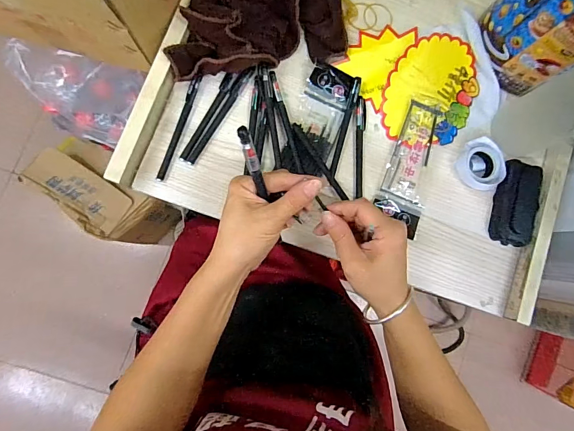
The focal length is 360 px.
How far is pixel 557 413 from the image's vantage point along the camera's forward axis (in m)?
1.049

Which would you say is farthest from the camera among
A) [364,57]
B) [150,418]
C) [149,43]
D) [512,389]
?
[512,389]

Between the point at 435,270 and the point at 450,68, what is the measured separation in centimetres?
26.6

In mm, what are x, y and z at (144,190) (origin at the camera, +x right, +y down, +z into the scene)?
(-165, -30, 435)

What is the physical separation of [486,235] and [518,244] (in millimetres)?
39

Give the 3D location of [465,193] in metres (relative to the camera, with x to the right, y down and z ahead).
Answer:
(0.236, -0.029, 0.461)

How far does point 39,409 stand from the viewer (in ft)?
3.308

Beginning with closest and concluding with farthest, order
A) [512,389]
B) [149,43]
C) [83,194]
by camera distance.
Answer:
1. [149,43]
2. [83,194]
3. [512,389]

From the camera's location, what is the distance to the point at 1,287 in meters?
1.087

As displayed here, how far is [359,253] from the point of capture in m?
0.338

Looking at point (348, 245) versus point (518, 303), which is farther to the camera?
point (518, 303)

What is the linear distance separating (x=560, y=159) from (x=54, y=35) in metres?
0.631

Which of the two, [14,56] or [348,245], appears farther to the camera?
[14,56]

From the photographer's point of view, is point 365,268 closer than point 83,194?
Yes

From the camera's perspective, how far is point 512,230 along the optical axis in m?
0.436

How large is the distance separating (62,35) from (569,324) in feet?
3.016

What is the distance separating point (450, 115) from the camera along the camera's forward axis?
0.457 metres

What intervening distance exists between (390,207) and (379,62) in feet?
0.623

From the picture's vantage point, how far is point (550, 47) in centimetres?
37.3

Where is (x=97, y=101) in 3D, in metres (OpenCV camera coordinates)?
(-0.320, -0.194, 0.631)

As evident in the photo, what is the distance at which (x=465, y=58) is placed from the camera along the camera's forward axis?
46.3 centimetres

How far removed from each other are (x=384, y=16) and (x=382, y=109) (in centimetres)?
12.6

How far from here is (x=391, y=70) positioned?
0.461 metres
